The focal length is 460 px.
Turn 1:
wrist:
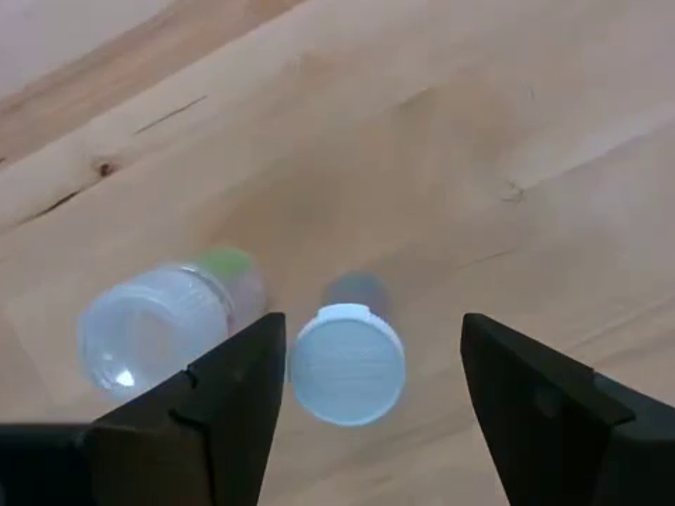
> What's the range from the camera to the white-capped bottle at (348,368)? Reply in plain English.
The estimated depth of the white-capped bottle at (348,368) from the camera is 10.4 cm.
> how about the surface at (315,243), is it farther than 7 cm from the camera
Yes
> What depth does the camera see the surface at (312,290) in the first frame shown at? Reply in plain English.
The depth at the surface at (312,290) in the first frame shown is 16.7 cm.
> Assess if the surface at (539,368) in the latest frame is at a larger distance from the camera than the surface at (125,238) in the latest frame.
No
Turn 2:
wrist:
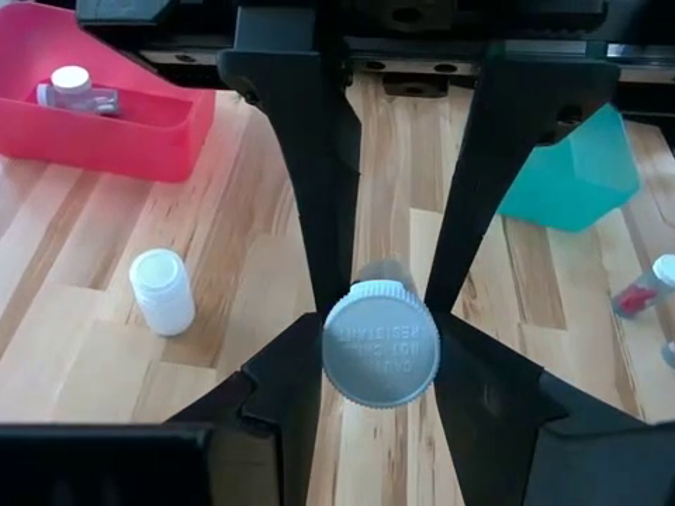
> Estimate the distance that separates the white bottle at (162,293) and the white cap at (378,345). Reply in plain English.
Measured point to point, the white bottle at (162,293) and the white cap at (378,345) are 21.4 cm apart.
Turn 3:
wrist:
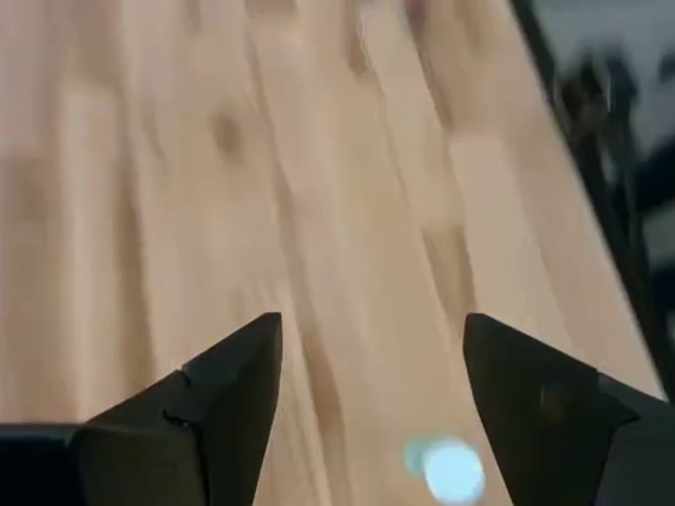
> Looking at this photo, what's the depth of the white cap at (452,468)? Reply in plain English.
The white cap at (452,468) sits 27.7 cm from the camera.
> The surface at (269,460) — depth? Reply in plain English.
Looking through the camera, the surface at (269,460) is about 27.0 cm away.
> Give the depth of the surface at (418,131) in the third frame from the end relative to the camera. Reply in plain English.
The surface at (418,131) in the third frame from the end appears at a camera distance of 15.7 cm.
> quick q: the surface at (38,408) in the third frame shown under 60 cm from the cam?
Yes
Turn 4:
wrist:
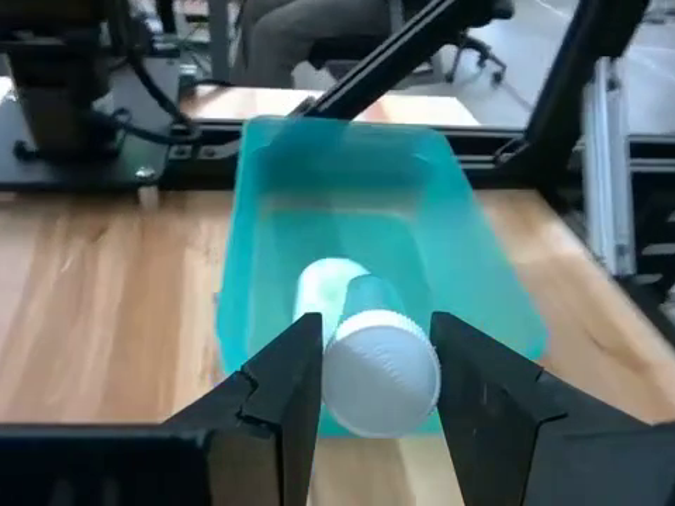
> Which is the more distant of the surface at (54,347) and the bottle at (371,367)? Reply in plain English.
In terms of distance to the camera, between the surface at (54,347) and the bottle at (371,367) the larger belongs to the surface at (54,347).
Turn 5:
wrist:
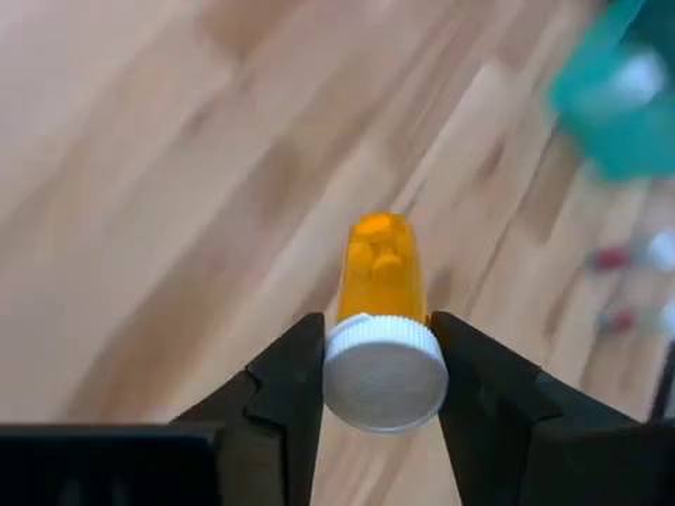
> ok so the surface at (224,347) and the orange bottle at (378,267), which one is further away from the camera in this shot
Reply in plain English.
Between the surface at (224,347) and the orange bottle at (378,267), the object deeper in the scene is the surface at (224,347).
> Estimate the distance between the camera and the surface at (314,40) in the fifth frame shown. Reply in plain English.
The range from the camera to the surface at (314,40) in the fifth frame shown is 30.8 cm.
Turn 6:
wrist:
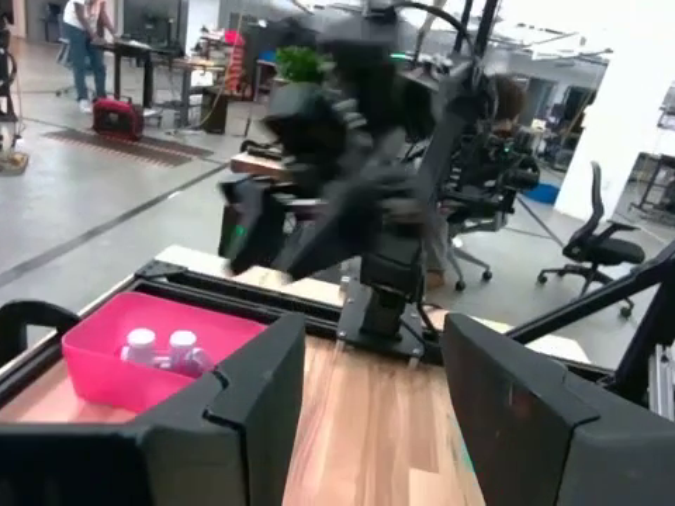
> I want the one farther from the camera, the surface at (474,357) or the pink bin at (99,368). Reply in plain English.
Of the pair the surface at (474,357) and the pink bin at (99,368), the one farther out is the pink bin at (99,368).
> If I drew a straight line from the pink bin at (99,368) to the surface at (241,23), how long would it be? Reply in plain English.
The real-world distance between the pink bin at (99,368) and the surface at (241,23) is approximately 505.6 cm.
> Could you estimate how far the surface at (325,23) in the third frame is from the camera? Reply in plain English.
Along the camera's viewing axis, the surface at (325,23) in the third frame is 37.3 cm out.
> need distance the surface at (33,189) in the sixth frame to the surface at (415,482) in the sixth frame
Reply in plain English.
The surface at (33,189) in the sixth frame and the surface at (415,482) in the sixth frame sit about 377.7 cm from each other.
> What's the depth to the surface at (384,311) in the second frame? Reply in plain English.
The surface at (384,311) in the second frame appears at a camera distance of 9.7 cm.
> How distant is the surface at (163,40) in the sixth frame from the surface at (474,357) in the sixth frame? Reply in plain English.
Taking depth into account, the surface at (474,357) in the sixth frame and the surface at (163,40) in the sixth frame are 560.0 cm apart.
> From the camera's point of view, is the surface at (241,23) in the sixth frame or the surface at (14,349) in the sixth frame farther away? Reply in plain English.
Between the surface at (14,349) in the sixth frame and the surface at (241,23) in the sixth frame, the one lying at greater depth is the surface at (241,23) in the sixth frame.
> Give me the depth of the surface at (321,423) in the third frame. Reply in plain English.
The image puts the surface at (321,423) in the third frame at a depth of 28.0 cm.
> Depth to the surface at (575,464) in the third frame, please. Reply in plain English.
The camera is separated from the surface at (575,464) in the third frame by 6.7 cm.
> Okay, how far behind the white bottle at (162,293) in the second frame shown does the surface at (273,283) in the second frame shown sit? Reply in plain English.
The surface at (273,283) in the second frame shown is more remote from the camera than the white bottle at (162,293) in the second frame shown by 7.6 cm.
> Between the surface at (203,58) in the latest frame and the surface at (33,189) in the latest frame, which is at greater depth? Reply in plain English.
In terms of distance to the camera, between the surface at (203,58) in the latest frame and the surface at (33,189) in the latest frame the larger belongs to the surface at (203,58) in the latest frame.
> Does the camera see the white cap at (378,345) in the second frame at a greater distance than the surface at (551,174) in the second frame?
No
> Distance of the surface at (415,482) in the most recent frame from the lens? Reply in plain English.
The distance from the camera to the surface at (415,482) in the most recent frame comes out to 46.1 cm.
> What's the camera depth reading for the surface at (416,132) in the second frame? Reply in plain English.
The image puts the surface at (416,132) in the second frame at a depth of 48.0 cm.
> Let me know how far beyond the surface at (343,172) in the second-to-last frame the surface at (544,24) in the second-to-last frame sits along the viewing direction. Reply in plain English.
The depth gap between the surface at (343,172) in the second-to-last frame and the farther surface at (544,24) in the second-to-last frame is 11.5 cm.
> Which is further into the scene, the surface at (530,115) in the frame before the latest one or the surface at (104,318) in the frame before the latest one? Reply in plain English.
Comparing the surface at (530,115) in the frame before the latest one with the surface at (104,318) in the frame before the latest one, the object at greater depth is the surface at (530,115) in the frame before the latest one.
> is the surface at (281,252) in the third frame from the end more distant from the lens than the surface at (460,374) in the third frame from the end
Yes
